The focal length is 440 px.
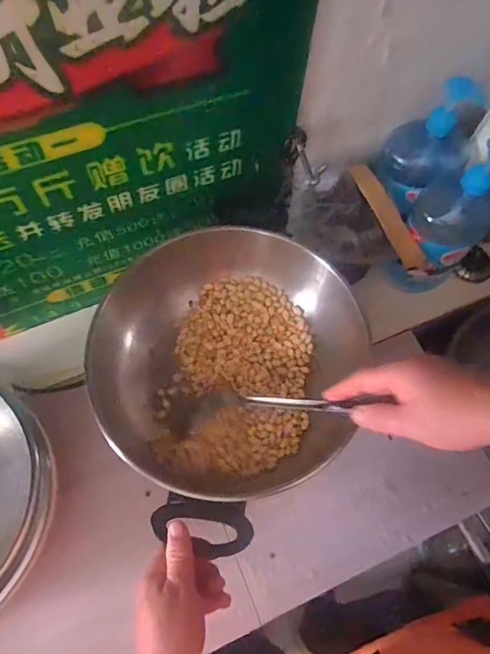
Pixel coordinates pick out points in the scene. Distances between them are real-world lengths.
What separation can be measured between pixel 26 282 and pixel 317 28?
0.454m

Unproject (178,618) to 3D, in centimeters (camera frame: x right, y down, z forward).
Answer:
(-5.5, 23.9, 36.4)

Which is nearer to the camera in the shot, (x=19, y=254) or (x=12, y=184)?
(x=12, y=184)

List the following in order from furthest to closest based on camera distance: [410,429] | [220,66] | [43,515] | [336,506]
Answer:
[336,506] > [43,515] > [220,66] > [410,429]

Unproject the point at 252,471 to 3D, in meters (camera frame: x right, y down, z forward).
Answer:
(0.009, 0.167, 0.513)

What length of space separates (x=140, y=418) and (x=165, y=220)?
26.0 centimetres

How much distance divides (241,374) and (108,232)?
0.815 ft

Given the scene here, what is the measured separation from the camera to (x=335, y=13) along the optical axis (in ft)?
1.385

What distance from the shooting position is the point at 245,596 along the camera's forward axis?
21.69 inches

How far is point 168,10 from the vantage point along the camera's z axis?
1.165 ft

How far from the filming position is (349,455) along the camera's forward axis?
1.959 feet

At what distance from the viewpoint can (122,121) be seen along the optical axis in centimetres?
43.2

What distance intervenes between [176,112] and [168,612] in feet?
1.507

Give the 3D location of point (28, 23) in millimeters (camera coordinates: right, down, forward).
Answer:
(-158, -222, 324)

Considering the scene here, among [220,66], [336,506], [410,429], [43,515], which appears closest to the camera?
[410,429]

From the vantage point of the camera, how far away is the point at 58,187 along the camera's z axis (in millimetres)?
467

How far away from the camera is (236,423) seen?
525 millimetres

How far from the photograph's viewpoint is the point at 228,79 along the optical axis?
436 mm

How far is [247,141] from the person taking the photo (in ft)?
1.712

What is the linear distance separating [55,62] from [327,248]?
38.9cm

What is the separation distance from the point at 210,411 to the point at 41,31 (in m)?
0.386

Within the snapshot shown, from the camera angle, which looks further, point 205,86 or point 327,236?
point 327,236
